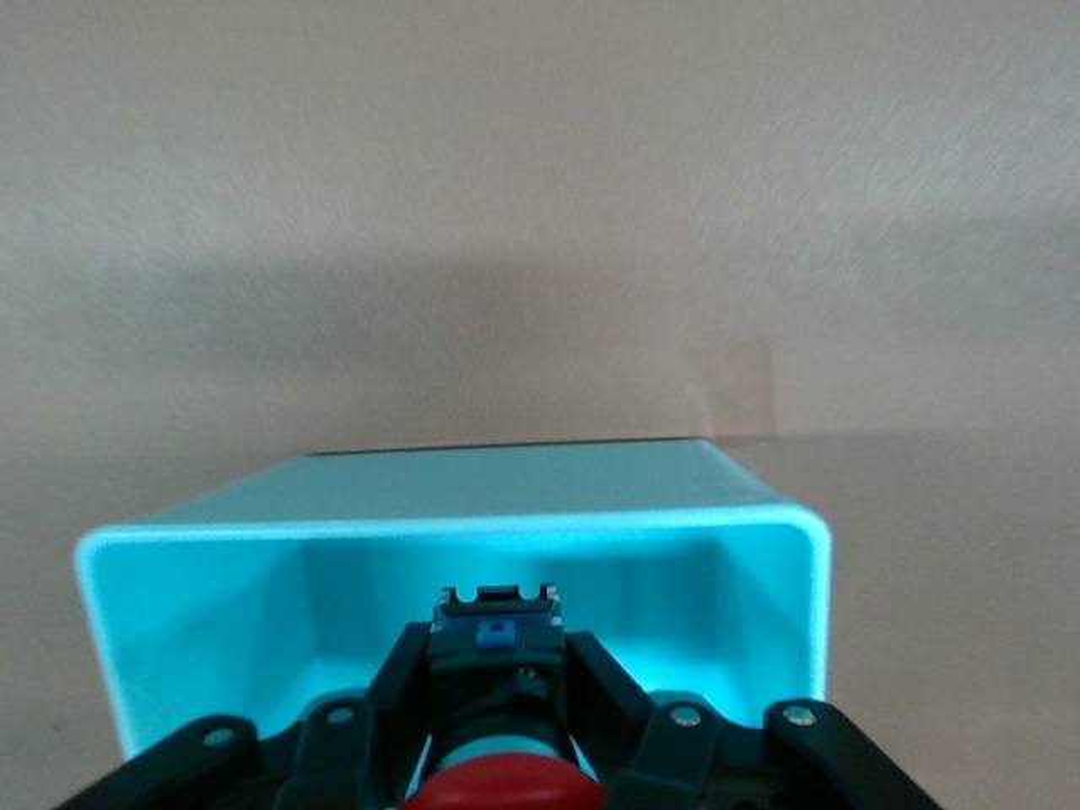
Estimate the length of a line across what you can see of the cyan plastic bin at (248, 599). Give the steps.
True size ~ 14.2 cm
Edge pixels: (89, 612), (827, 575)
Size in pixels = sqrt((827 - 89)**2 + (612 - 575)**2) = 739 px
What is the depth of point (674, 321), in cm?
18.3
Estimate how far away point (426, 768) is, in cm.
10.7
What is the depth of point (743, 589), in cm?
17.1
